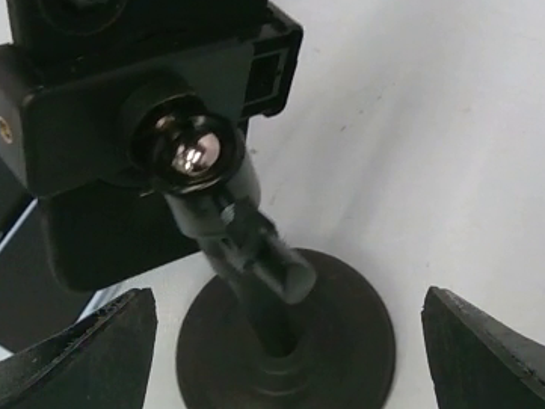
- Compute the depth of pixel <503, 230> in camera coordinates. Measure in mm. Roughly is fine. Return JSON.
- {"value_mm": 323}
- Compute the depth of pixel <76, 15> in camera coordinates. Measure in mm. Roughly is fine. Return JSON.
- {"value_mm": 145}
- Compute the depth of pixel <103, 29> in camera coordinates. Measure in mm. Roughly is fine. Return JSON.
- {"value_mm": 151}
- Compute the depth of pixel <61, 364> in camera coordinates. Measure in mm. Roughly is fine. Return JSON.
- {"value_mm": 94}
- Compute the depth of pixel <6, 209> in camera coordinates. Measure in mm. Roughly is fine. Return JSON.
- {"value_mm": 362}
